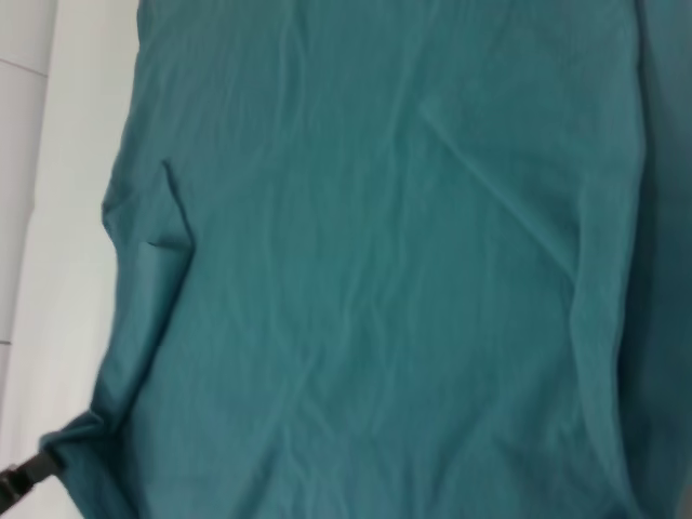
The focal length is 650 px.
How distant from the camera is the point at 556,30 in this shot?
248 millimetres

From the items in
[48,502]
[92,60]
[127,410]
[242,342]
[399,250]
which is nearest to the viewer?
[399,250]

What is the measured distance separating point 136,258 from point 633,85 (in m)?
0.395

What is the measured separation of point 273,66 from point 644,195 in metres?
0.275

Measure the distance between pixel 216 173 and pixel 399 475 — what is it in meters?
0.263

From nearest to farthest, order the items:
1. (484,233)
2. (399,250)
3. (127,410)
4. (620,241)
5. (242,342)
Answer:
(620,241), (484,233), (399,250), (242,342), (127,410)

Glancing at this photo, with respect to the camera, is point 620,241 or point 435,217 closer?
point 620,241

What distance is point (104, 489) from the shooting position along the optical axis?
465mm

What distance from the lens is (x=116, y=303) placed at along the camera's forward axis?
20.47 inches

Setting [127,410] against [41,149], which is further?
[41,149]

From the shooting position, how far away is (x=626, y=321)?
207 millimetres

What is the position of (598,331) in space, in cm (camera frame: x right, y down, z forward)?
(7.9, 2.2, 21.3)

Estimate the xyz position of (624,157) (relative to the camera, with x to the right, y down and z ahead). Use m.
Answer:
(0.089, -0.034, 0.217)

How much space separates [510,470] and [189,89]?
0.401 metres

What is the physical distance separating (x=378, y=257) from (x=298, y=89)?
0.458 ft

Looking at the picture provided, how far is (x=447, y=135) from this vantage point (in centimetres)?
28.3

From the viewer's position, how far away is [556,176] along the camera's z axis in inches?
9.26

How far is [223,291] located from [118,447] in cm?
16.7

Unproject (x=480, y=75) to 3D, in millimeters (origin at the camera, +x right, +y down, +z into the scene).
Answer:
(53, -78, 274)

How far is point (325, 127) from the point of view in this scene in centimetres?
36.0

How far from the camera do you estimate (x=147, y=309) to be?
1.553 feet

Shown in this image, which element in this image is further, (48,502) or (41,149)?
(41,149)

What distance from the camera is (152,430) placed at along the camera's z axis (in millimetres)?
452
